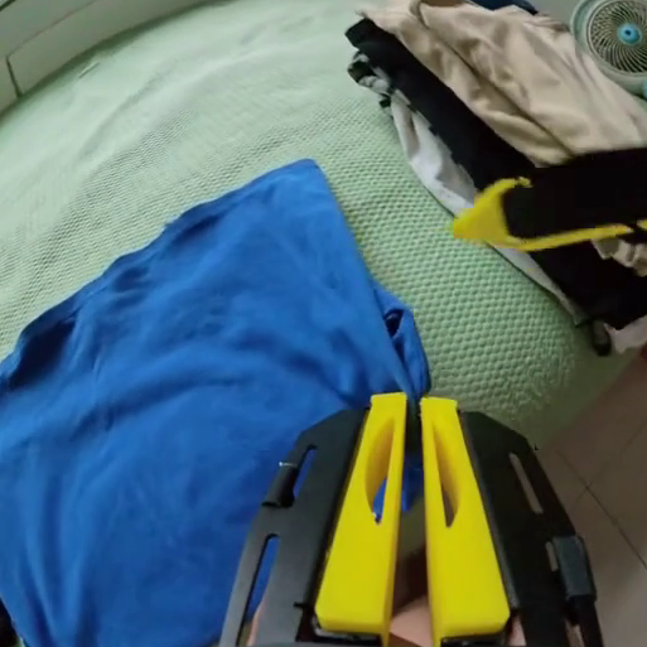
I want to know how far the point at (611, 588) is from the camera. 50.0 centimeters
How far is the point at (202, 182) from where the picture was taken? 40.5 centimeters
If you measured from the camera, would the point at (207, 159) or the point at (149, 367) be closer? the point at (149, 367)
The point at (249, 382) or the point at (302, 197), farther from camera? the point at (302, 197)
